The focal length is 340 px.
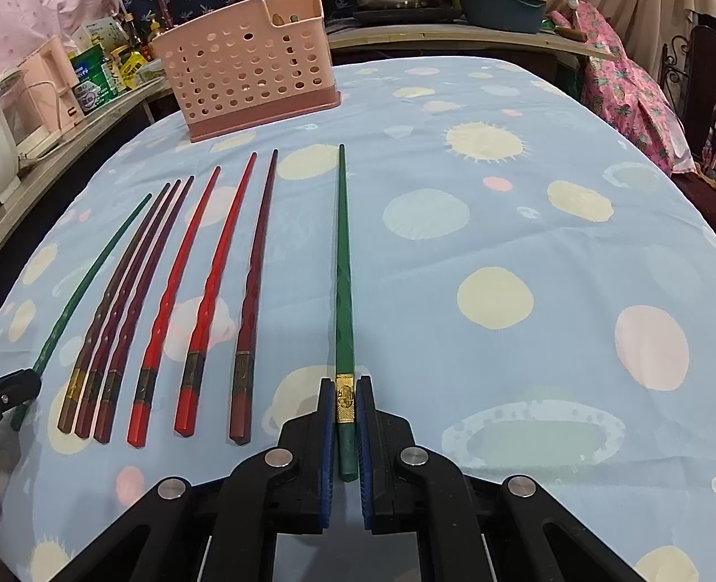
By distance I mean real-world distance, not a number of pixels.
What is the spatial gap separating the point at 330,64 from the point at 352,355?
32.1cm

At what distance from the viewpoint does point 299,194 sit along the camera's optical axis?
0.23 meters

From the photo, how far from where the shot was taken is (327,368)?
140 mm

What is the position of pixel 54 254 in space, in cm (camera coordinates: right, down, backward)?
(-32.3, -4.4, -26.3)

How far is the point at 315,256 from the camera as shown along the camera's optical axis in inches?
7.25

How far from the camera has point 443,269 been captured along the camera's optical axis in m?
0.16

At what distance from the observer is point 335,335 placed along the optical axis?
0.15 metres

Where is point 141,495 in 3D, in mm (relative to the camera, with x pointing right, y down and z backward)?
(-92, 87, -108)

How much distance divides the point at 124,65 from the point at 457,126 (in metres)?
1.09

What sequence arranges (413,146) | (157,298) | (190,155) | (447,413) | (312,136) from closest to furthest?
1. (447,413)
2. (157,298)
3. (413,146)
4. (312,136)
5. (190,155)

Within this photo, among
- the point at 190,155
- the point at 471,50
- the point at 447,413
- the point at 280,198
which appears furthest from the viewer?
the point at 471,50

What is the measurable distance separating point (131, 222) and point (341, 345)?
0.24 meters

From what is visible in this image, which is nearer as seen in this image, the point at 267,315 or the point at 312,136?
the point at 267,315

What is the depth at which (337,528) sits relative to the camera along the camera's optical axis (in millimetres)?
96

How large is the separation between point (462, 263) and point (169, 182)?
11.03 inches

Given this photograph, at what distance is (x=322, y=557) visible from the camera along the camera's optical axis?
90 mm

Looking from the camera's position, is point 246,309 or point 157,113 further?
point 157,113

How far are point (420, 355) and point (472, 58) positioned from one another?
56.1cm

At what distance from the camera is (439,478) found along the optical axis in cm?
6.4

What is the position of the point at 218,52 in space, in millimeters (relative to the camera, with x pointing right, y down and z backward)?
(-143, -253, -279)

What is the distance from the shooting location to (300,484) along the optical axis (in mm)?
66

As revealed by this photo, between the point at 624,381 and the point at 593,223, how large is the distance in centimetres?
10.3

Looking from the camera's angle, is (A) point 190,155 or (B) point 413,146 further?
(A) point 190,155
